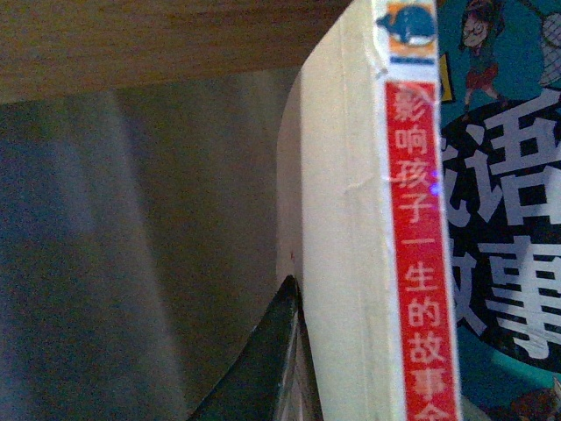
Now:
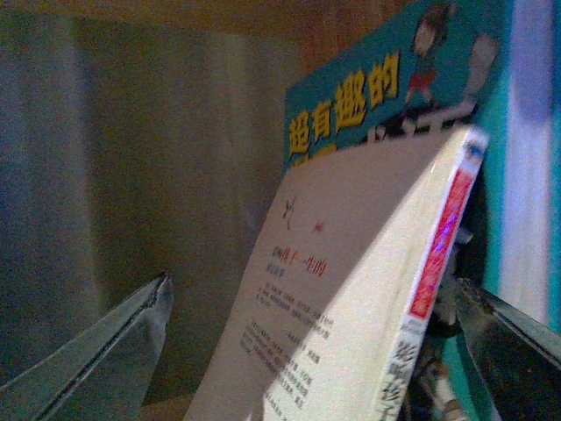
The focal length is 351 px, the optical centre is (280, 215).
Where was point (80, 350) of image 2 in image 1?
on the gripper
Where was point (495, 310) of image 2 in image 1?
on the gripper
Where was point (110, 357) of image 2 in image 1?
on the gripper
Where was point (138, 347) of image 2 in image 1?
on the gripper
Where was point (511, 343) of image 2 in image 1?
on the gripper
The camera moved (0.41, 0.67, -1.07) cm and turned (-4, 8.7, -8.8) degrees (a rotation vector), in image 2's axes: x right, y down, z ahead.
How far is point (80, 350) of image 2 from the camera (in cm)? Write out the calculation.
Match in image 1: it moves with the camera, so can't triangulate
Estimated depth ~ 7.0 cm
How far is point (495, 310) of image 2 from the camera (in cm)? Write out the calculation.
Match in image 1: it moves with the camera, so can't triangulate
Estimated depth ~ 8.5 cm
